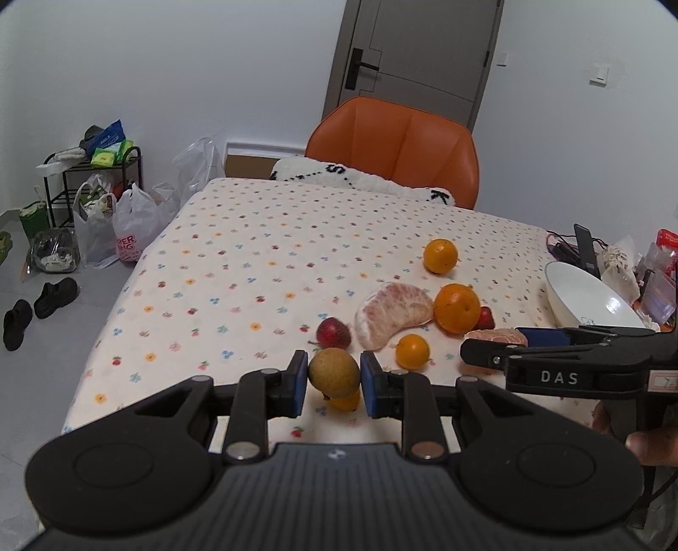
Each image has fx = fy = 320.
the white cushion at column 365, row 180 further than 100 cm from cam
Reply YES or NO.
NO

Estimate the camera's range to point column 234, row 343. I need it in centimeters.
21.2 cm

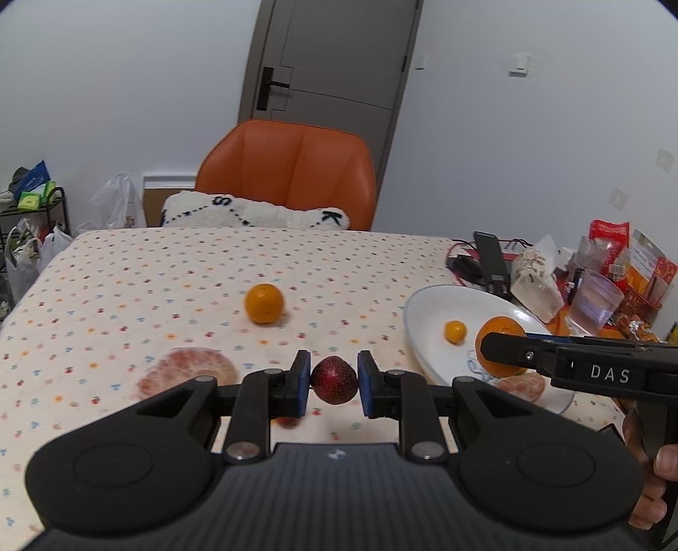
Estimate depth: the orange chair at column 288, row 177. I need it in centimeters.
81.4 cm

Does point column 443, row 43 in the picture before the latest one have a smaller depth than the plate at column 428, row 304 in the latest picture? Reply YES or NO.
NO

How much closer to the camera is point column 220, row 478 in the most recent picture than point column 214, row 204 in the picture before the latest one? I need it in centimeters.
33.6 cm

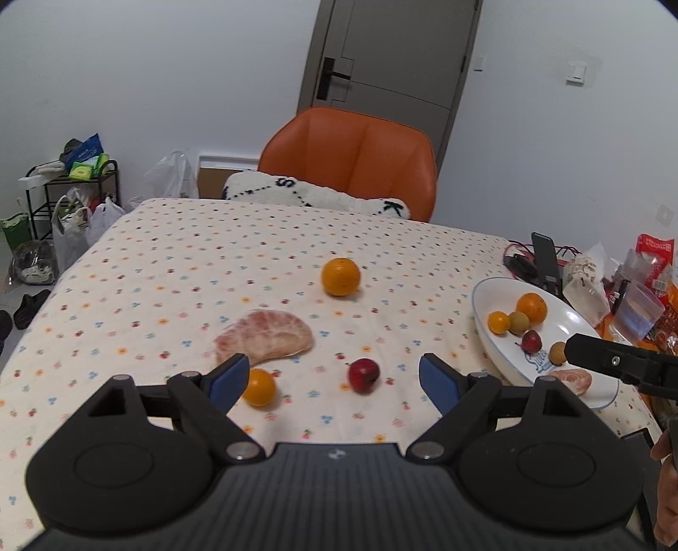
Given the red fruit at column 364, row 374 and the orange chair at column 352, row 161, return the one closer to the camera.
the red fruit

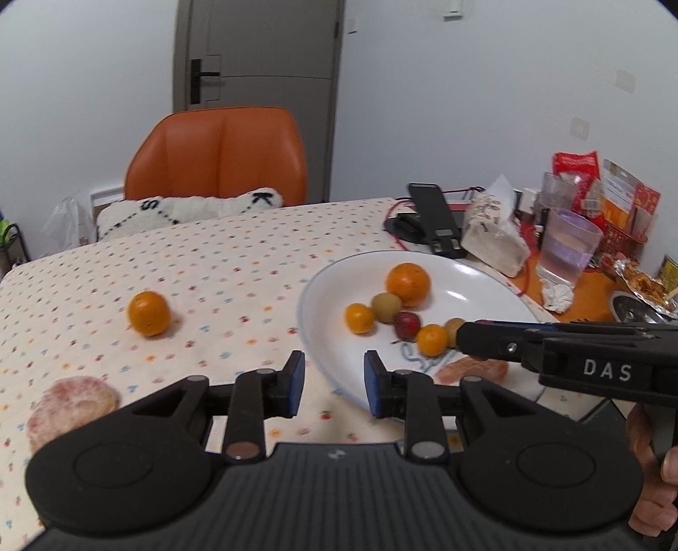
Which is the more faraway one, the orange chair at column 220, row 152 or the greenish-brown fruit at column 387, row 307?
the orange chair

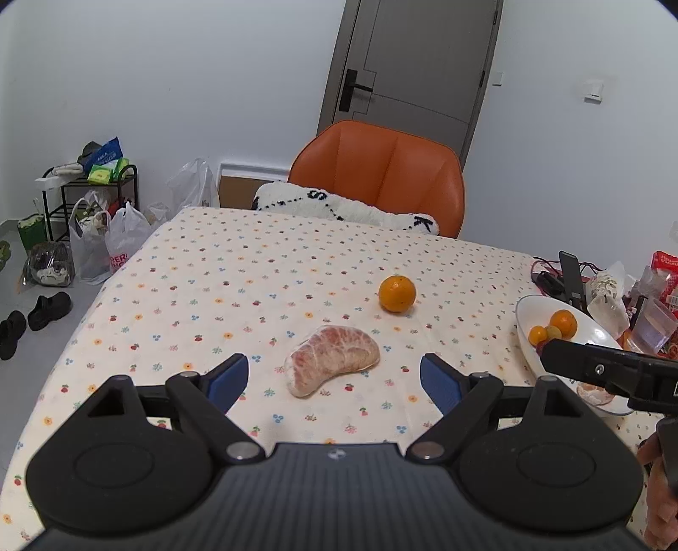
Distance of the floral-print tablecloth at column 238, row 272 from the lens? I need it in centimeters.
33.9 cm

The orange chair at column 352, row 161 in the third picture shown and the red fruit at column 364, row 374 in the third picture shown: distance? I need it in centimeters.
72.4 cm

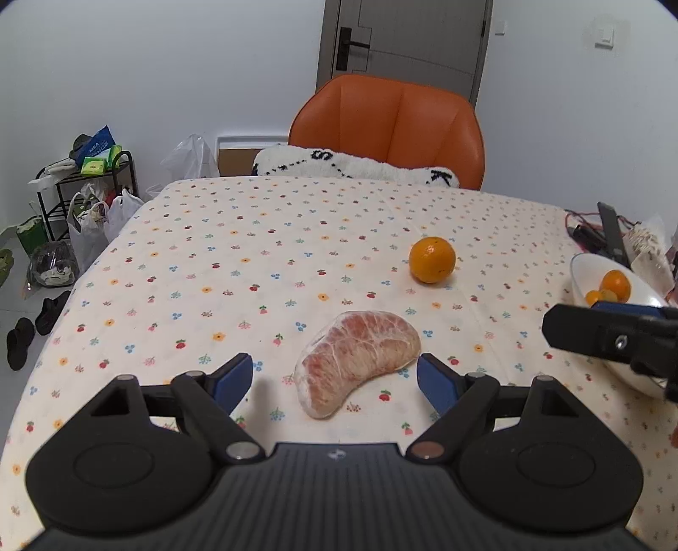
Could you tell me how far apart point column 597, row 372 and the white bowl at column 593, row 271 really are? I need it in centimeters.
13.4 cm

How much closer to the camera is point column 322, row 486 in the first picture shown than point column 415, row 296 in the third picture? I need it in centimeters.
30.2 cm

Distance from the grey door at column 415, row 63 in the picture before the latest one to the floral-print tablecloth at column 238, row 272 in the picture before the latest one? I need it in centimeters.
163.8 cm

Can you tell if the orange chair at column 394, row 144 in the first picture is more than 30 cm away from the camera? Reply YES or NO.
YES

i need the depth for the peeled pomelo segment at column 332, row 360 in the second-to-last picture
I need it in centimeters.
24.2 cm

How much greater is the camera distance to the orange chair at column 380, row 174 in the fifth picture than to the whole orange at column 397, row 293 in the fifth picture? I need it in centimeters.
52.3 cm

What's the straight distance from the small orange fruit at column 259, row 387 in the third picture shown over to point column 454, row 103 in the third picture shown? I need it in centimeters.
188.3 cm

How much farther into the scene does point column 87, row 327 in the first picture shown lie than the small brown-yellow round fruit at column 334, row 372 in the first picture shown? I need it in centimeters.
86.1 cm

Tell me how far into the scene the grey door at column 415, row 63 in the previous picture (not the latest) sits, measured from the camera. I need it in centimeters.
135.8 cm

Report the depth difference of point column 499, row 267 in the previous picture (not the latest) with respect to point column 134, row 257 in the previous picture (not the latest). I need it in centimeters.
19.1 cm

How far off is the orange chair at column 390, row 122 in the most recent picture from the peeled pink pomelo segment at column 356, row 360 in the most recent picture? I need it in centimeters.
71.6 cm

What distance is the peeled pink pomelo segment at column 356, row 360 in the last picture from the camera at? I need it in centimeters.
17.5 cm

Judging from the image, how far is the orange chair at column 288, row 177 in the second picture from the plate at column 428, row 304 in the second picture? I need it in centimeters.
61.1 cm

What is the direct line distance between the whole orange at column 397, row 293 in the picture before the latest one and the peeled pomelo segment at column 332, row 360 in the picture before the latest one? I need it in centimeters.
11.0 cm

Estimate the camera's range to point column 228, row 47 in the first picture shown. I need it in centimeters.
119.2 cm

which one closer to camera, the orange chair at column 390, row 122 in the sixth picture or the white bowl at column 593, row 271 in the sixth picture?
the white bowl

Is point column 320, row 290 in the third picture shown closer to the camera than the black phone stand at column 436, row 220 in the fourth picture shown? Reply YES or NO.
YES

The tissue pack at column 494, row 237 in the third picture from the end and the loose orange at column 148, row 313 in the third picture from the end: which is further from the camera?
the tissue pack

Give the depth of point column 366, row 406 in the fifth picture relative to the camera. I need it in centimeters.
22.2 cm

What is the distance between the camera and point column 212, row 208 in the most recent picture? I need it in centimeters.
33.2 cm

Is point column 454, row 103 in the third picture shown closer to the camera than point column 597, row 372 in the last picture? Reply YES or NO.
NO

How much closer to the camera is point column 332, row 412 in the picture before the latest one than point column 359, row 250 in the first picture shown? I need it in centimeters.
13.8 cm

